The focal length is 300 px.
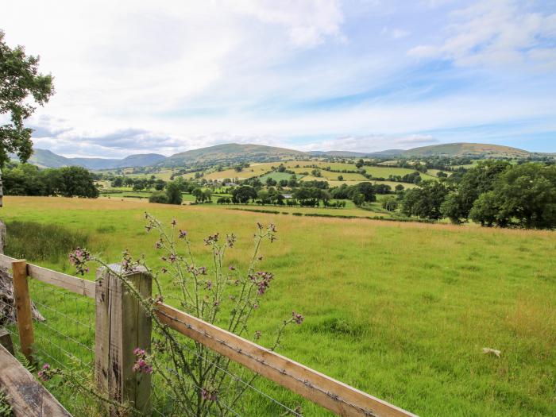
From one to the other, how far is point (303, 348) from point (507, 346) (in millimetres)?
4265

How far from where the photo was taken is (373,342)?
6406mm

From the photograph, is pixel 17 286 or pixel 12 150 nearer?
pixel 17 286

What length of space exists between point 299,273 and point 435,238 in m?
10.0

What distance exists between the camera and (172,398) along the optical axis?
3172 millimetres

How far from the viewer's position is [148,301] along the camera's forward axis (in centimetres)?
259

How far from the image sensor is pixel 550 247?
50.9ft

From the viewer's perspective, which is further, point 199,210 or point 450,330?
point 199,210

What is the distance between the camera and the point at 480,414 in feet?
14.5

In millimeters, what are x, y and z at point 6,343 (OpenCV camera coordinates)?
(-3235, 1611, 3611)

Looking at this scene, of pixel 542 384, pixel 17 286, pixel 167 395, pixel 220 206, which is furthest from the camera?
pixel 220 206

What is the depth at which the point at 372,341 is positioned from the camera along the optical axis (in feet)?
21.0

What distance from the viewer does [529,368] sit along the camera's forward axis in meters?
5.57

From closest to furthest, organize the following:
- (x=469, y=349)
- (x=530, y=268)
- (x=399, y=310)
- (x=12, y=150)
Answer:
(x=469, y=349) < (x=399, y=310) < (x=530, y=268) < (x=12, y=150)

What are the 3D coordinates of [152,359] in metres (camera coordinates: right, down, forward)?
(-1.01, 1.21, 2.43)

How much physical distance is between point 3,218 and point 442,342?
27195 mm

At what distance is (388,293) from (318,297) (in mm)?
2185

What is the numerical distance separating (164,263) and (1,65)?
38.4 feet

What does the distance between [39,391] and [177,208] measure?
106ft

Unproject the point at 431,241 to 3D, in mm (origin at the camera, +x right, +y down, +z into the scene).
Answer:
(8233, 1787, 16219)

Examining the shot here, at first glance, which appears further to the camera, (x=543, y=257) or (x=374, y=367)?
(x=543, y=257)

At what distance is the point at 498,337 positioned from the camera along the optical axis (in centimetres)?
659

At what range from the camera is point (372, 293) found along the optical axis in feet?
29.9
